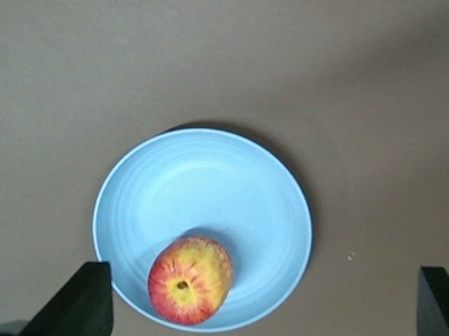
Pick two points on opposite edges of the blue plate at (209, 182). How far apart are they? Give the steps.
Physical span ~ 19.8 cm
Edges: (93, 230), (311, 230)
Apparent span = 311 - 93 = 218 px
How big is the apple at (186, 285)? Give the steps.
Physical span ~ 7.8 cm
Edges: (169, 321), (210, 238)
Apparent span = sqrt((210 - 169)**2 + (321 - 238)**2) = 93 px
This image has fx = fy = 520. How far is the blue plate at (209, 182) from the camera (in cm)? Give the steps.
Depth = focal length * physical span / apparent span = 520 * 19.8 / 218 = 47.2 cm
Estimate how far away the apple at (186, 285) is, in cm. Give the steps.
Depth = focal length * physical span / apparent span = 520 * 7.8 / 93 = 43.6 cm
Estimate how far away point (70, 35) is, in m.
0.46
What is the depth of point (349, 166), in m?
0.48
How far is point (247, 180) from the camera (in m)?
0.48
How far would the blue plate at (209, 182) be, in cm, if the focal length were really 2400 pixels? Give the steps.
Depth = focal length * physical span / apparent span = 2400 * 19.8 / 218 = 218.0 cm
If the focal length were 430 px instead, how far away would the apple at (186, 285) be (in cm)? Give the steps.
Depth = focal length * physical span / apparent span = 430 * 7.8 / 93 = 36.1 cm
